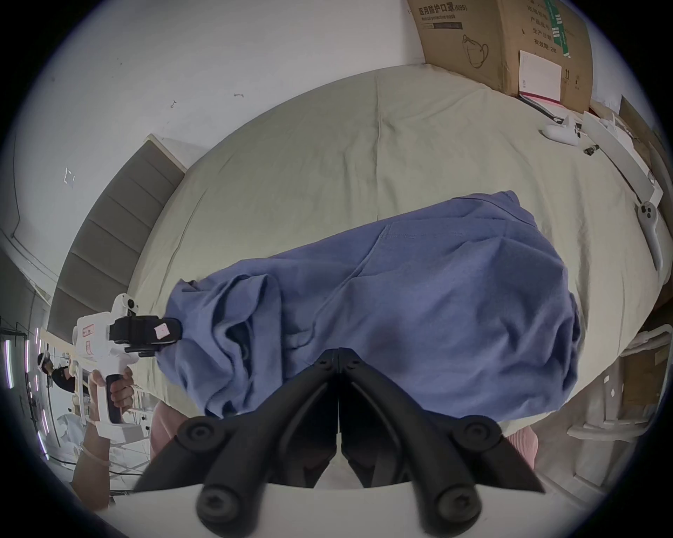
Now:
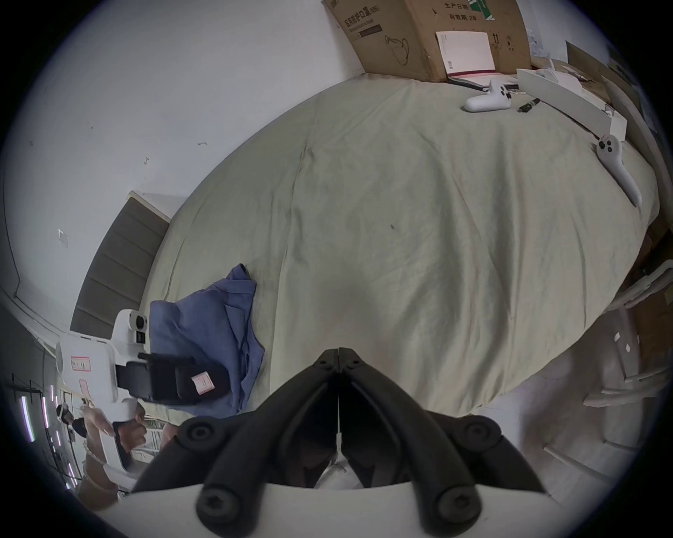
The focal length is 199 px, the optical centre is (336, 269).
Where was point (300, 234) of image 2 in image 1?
[395, 208]
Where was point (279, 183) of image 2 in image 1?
[350, 146]
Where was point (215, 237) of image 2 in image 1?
[254, 191]
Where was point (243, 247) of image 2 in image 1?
[302, 207]
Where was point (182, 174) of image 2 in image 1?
[209, 124]
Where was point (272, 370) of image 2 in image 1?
hidden
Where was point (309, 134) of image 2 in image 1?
[379, 105]
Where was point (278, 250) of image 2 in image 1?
[361, 219]
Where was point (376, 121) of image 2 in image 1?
[460, 114]
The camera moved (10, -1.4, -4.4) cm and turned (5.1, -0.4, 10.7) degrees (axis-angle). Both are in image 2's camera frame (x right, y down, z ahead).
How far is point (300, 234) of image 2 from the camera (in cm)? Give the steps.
Same point in image 1: (395, 208)
Lens distortion: small
With the camera's turn undone = (395, 208) rotated by (-5.1, 0.4, -10.7) degrees = (385, 217)
Shift in x = 385 - 300 = 85 px
Pixels from centre = 385 - 336 = 49 px
Depth = (focal length * move right - pixels from centre * move ahead) / shift = (199 * 10 - 49 * (-4.4)) / 85 = (1990 - (-215.6)) / 85 = 2205.6 / 85 = 25.9 cm
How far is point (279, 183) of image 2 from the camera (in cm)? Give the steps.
Same point in image 1: (350, 146)
Lens distortion: too large to triangulate
Estimated depth: about 35.5 cm
